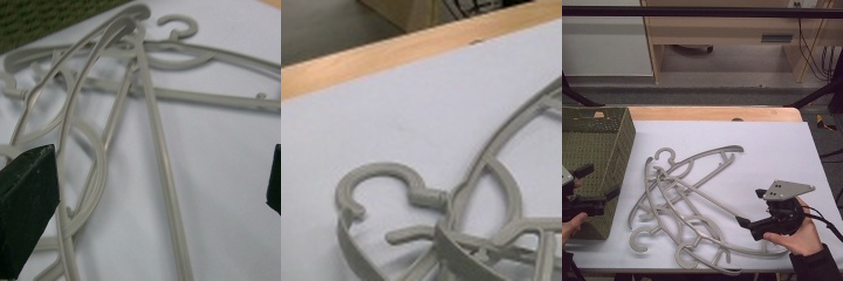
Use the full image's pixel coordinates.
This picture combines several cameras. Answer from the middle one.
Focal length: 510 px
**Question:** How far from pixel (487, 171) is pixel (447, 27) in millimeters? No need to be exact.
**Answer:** 313 mm

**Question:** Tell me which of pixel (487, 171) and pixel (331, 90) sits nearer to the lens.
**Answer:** pixel (487, 171)

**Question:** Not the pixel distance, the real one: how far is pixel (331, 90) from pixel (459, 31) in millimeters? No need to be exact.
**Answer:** 227 mm

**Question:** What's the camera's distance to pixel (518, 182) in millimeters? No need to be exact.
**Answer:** 393 mm

